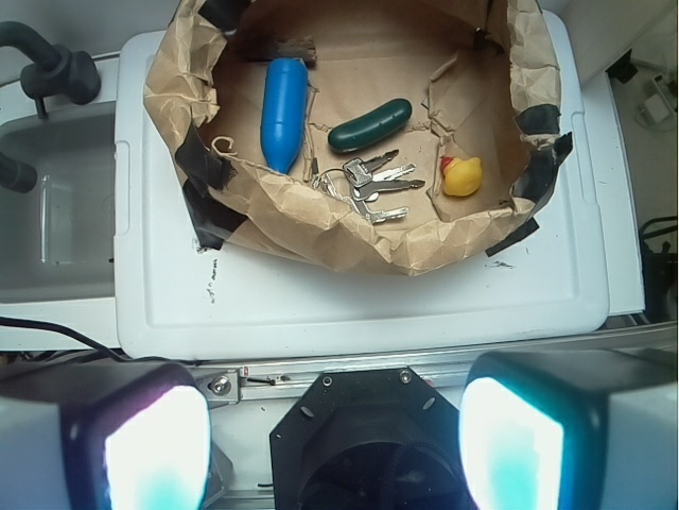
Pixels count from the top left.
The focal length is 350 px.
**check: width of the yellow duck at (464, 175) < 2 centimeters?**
nope

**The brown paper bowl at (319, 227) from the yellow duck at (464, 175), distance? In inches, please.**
About 6.1 inches, straight-line.

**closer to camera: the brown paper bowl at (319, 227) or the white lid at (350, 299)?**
The nearer one is the brown paper bowl.

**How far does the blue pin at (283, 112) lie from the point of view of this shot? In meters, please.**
The depth is 0.277 meters.

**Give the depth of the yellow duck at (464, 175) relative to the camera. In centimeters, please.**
About 27.4 centimeters from the camera.

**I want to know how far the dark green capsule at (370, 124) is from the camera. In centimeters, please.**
The camera is 28.2 centimeters from the dark green capsule at (370, 124).

